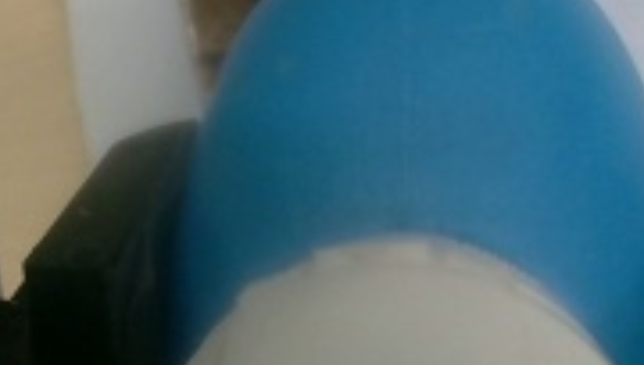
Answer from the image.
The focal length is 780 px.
Prompt: Which of the spot at (524, 191) and the spot at (66, 76) is the camera farther from?
Response: the spot at (66, 76)

Prompt: what depth is the spot at (595, 237) at
Spell it out.
Response: three inches

Prompt: Along the viewing direction, how far away is the spot at (177, 55)? Spell it out.
Response: eighteen inches

